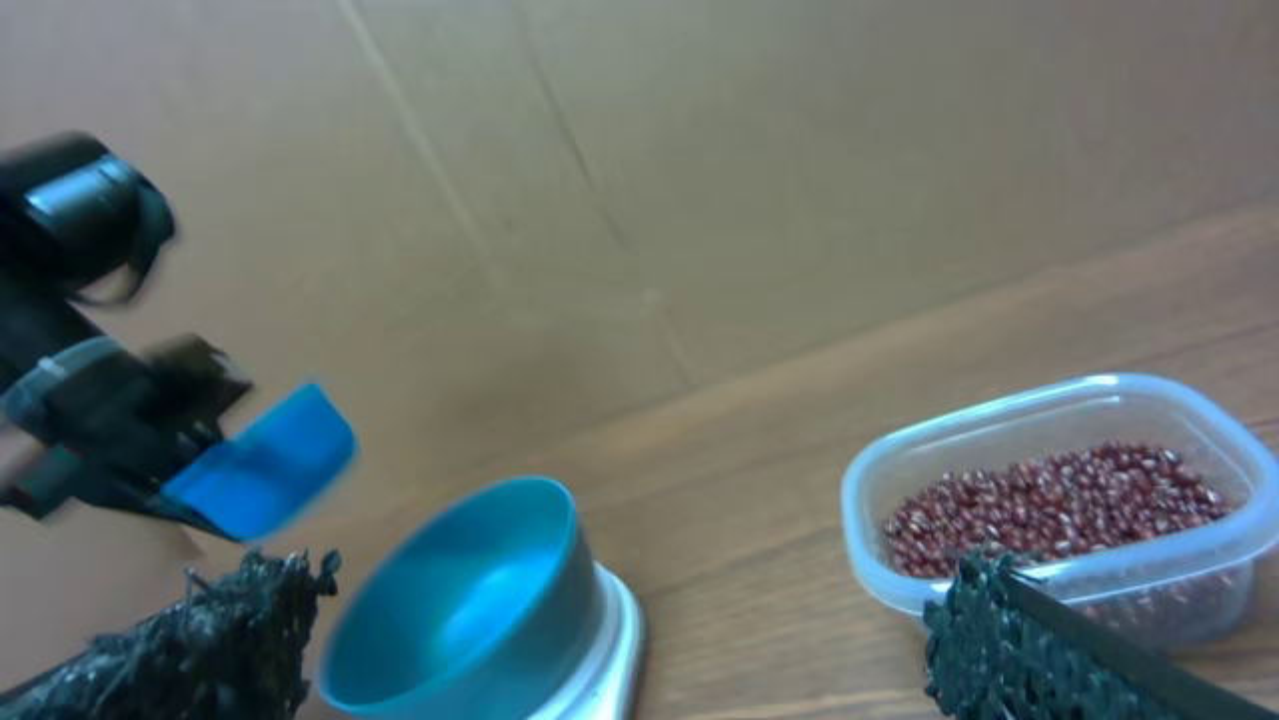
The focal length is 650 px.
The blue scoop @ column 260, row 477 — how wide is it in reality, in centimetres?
Close to 4.9 centimetres.
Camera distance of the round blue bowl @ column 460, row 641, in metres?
It's about 0.428 metres away.
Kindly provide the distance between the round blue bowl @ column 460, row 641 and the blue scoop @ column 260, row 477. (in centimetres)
Around 18.0 centimetres.
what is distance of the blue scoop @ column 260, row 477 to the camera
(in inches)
I'd say 12.8 inches.
